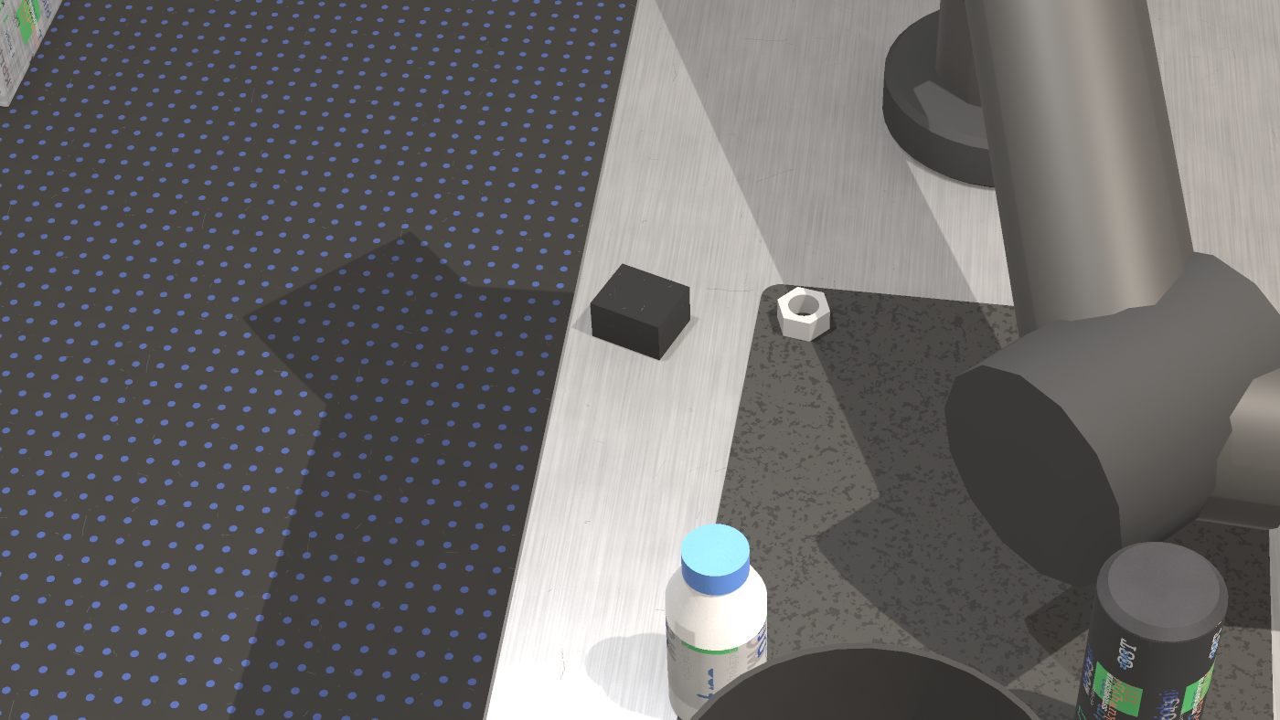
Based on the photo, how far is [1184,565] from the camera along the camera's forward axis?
0.950 meters

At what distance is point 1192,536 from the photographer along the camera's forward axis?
113.5 centimetres

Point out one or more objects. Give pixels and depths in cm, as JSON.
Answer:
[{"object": "bottle", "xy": [712, 617], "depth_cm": 100.8}, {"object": "block", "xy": [640, 312], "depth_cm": 122.6}]

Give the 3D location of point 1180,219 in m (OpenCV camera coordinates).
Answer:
(0.242, -0.063, 1.032)

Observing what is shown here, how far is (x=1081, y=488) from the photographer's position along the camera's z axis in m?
0.976

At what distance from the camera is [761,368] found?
1.228 meters

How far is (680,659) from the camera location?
103.4 centimetres

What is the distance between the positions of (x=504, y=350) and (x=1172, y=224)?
4.481 feet

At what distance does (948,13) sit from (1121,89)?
11.09 inches

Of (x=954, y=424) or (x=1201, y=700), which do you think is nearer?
(x=1201, y=700)

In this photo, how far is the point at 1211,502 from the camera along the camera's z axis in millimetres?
1003

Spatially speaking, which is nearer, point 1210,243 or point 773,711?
point 773,711

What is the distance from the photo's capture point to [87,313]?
239.4 cm

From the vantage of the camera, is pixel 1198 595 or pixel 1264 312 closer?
pixel 1198 595

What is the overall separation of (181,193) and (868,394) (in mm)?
1469

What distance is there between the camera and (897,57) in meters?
1.359

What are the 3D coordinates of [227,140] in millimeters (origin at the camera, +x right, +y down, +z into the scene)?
(-464, -247, 2589)

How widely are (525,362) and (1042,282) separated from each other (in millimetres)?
1333
